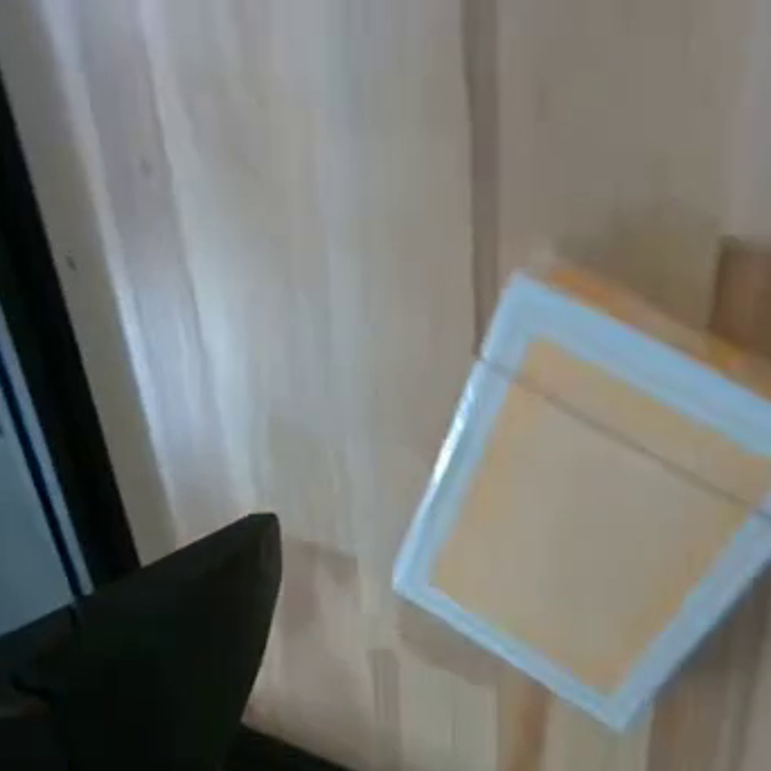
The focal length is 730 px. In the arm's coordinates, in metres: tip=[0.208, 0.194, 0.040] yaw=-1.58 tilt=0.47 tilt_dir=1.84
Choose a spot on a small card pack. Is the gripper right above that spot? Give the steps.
Small card pack: pixel (621, 497)
Where the gripper would land: (608, 434)
Error right in the picture ≈ 0.003 m
Error up in the picture ≈ -0.014 m
Picture right, in the arm's axes = (cos(yaw), sin(yaw)) = (cos(-1.58), sin(-1.58)) = (-0.009, -1.000)
Picture up, in the arm's axes = (-sin(yaw), cos(yaw)) = (1.000, -0.009)
Move = error right × picture right + error up × picture up = 0.003 × (-0.009, -1.000) + (-0.014) × (1.000, -0.009) = (-0.014, -0.003) m
Target = tip + move = (0.208, 0.194) + (-0.014, -0.003) = (0.194, 0.191) m
Distance to move = √((-0.014)² + (-0.003)²) = 0.014 m
Lined up (within 0.02 m)? 0.014 < 0.02, so yes
